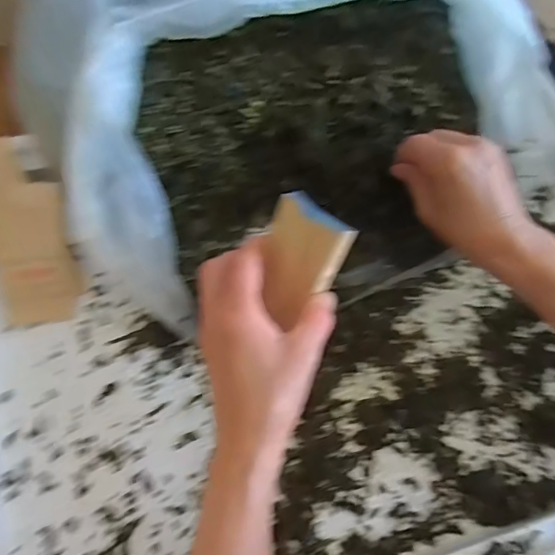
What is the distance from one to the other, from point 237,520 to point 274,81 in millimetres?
349

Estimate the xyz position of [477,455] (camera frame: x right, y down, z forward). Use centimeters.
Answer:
(15.5, 13.8, 34.5)

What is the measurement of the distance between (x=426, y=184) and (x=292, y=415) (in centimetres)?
19.5

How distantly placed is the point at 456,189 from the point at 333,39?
8.98 inches

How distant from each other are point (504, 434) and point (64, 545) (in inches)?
13.17

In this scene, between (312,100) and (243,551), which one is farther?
(312,100)

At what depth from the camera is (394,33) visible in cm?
43.7

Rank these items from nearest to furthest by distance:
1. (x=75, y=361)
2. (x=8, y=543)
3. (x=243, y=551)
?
1. (x=243, y=551)
2. (x=8, y=543)
3. (x=75, y=361)

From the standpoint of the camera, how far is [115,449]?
0.341 m

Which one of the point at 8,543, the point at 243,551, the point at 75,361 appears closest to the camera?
the point at 243,551

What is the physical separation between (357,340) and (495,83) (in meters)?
0.241

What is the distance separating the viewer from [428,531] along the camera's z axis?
32.0cm

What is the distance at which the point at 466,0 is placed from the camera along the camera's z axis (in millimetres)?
378

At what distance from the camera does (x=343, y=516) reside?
12.79 inches

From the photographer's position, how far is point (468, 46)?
0.396 metres

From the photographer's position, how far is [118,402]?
0.358 m

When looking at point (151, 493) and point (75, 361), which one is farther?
point (75, 361)

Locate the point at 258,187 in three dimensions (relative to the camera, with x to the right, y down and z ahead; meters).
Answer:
(-0.016, -0.078, 0.413)

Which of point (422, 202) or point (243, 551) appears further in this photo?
point (422, 202)

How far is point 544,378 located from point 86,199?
386 millimetres

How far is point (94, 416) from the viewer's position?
35.3cm

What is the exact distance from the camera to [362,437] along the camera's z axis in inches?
13.65

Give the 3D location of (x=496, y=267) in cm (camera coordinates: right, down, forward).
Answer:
(15.5, -0.7, 32.4)
